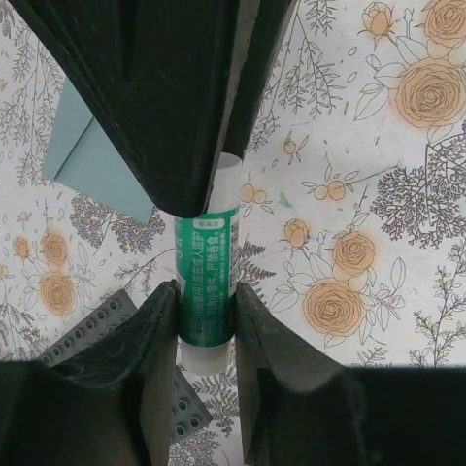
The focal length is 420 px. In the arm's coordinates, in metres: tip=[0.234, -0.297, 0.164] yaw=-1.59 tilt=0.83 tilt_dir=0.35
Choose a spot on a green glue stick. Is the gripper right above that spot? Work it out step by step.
Green glue stick: at (206, 235)
Where the gripper would land: (288, 241)
Offset right in the image ≈ 0.012 m (as if seen from straight overhead; perspective puts the point's pixel left of the landing spot)
Offset up in the image ≈ 0.023 m
Image right, in the arm's axes = (cos(yaw), sin(yaw)) = (cos(-1.59), sin(-1.59)) = (-0.019, -1.000)
Image up, in the arm's axes = (-sin(yaw), cos(yaw)) = (1.000, -0.019)
Move = offset right * image right + offset up * image up = 0.012 * (-0.019, -1.000) + 0.023 * (1.000, -0.019) = (0.023, -0.012) m
New position = tip + move = (0.234, -0.297) + (0.023, -0.012) = (0.257, -0.309) m
Length of the move = sqrt(0.023^2 + (-0.012)^2) = 0.026 m
Lined up (within 0.02 m)? 0.026 >= 0.02, so no
